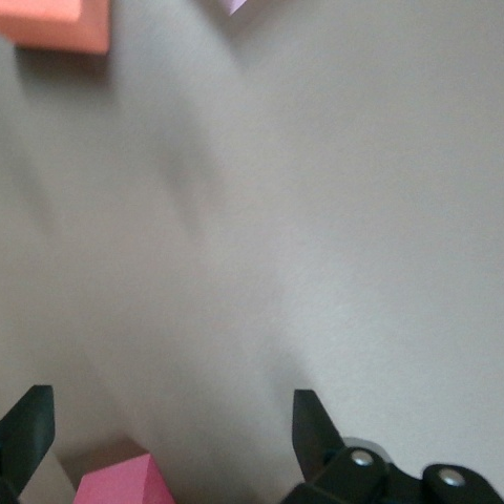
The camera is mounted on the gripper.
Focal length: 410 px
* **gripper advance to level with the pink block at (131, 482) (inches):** 5
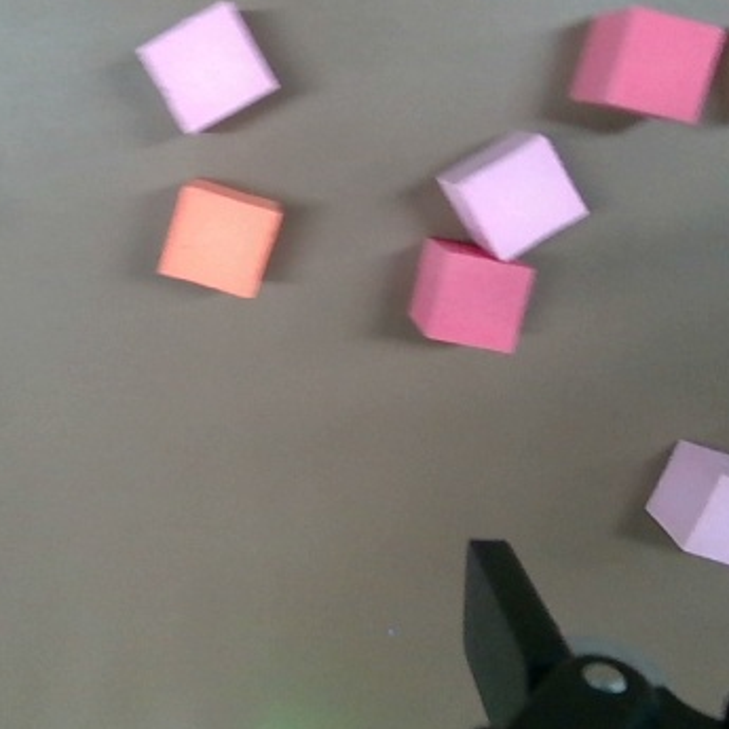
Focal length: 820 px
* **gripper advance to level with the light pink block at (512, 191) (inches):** 14
